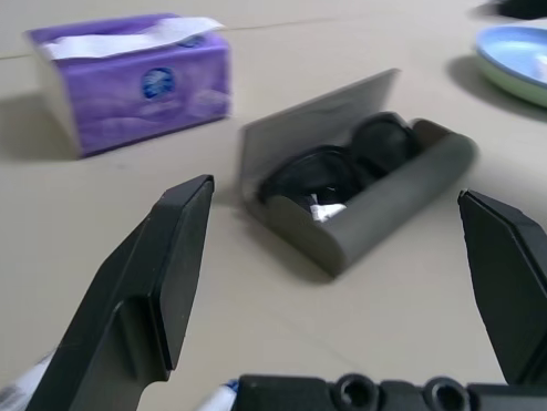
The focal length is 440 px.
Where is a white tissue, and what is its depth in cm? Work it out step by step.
Pixel: (172, 30)
Opposite edges: (48, 53), (218, 22)
Apparent span = √((218 - 48)² + (53 - 22)²) = 173 px
Actual span ≈ 11.8 cm
Depth = focal length · actual span / apparent span = 440 · 11.8 / 173 = 30.0 cm
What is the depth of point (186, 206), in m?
0.101
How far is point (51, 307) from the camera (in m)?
0.202
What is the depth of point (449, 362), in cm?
19.4
